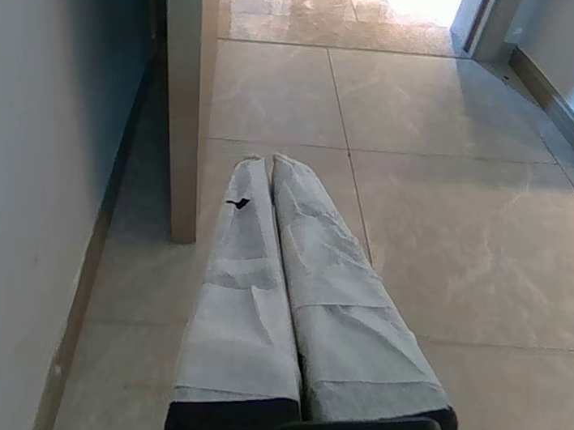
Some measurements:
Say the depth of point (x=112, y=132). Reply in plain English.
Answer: Close to 46 inches.
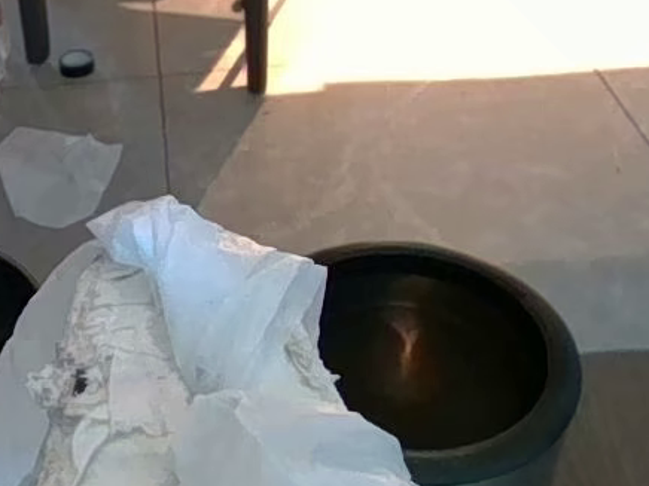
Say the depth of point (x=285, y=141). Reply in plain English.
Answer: Close to 52 inches.
